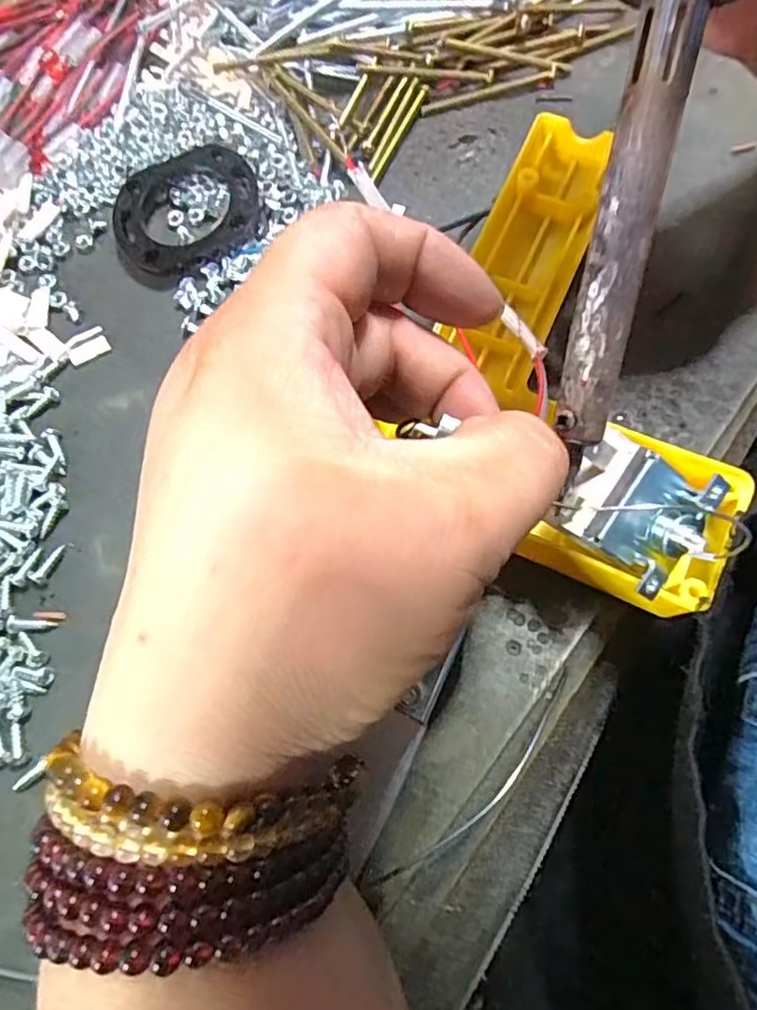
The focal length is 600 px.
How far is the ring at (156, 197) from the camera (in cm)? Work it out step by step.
Edges: (118, 253), (254, 173)
Actual span ≈ 6.2 cm
Apparent span = √((254 − 118)² + (253 − 173)²) = 158 px
Distance = focal length × actual span / apparent span = 600 × 6.2 / 158 = 23.5 cm
